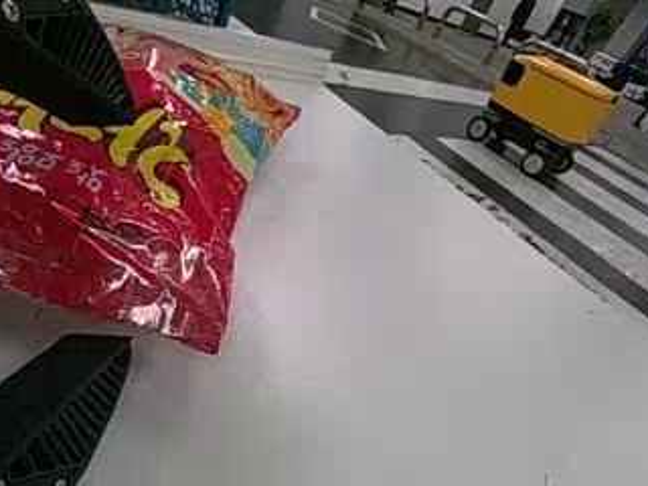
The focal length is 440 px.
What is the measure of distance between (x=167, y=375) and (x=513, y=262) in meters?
0.292

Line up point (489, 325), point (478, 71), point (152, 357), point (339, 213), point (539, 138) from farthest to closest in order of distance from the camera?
point (478, 71) → point (539, 138) → point (339, 213) → point (489, 325) → point (152, 357)

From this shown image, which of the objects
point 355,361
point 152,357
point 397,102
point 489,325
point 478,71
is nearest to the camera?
point 152,357

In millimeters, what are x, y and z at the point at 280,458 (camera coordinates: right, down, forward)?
(-17, 83, 167)

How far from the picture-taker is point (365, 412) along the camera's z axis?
0.198 m

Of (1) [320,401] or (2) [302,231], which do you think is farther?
(2) [302,231]

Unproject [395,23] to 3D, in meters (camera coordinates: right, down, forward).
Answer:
(1.308, -4.039, 8.108)

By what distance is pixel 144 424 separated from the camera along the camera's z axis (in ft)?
0.519

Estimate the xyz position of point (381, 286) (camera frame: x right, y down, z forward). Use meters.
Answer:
(0.035, 0.027, 0.277)

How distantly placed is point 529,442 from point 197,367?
6.41 inches

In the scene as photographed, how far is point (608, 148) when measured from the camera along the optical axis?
5.445m

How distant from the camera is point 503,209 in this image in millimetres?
2609

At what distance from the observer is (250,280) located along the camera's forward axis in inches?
9.45

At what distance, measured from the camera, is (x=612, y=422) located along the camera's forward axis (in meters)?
0.251

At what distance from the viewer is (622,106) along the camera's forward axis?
5522 millimetres

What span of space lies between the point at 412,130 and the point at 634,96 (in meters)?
6.179

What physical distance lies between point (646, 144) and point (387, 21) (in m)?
4.642

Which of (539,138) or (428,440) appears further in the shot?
(539,138)

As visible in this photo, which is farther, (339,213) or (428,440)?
(339,213)

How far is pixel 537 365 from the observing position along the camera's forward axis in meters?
0.268

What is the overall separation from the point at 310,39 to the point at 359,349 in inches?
196.54

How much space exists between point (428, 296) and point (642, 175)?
5749 millimetres

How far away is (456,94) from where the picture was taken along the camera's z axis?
492.6cm
